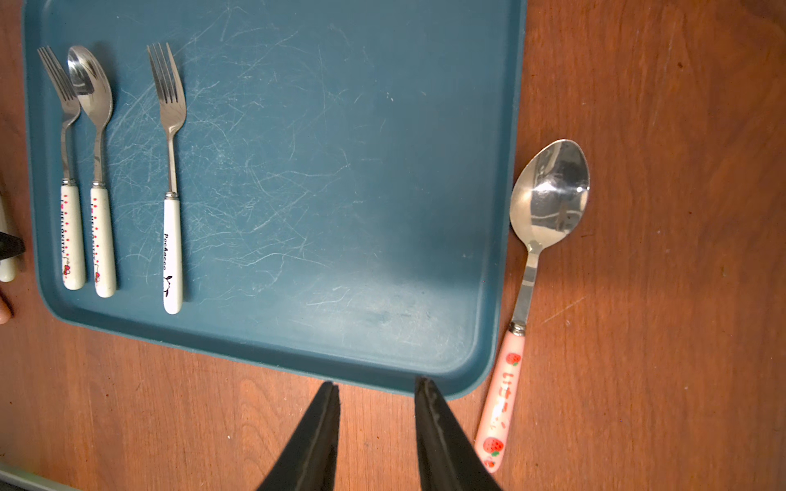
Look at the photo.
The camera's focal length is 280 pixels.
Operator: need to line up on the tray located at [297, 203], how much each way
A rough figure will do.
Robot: Left 56 mm, then up 27 mm.
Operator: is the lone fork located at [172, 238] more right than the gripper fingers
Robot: No.
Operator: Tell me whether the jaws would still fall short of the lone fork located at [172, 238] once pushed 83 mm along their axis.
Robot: Yes.
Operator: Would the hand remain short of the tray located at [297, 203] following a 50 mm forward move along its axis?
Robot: Yes.
